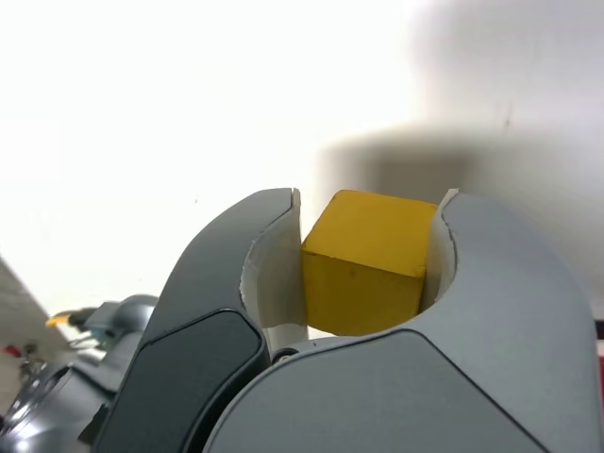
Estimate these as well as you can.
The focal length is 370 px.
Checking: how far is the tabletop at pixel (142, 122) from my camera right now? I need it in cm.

23.4 centimetres

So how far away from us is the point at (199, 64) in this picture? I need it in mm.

203 millimetres

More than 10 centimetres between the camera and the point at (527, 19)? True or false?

true

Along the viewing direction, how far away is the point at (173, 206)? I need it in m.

0.267 metres

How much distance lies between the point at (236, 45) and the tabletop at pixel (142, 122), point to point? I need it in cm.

8.5 centimetres

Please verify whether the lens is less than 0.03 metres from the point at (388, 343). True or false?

false

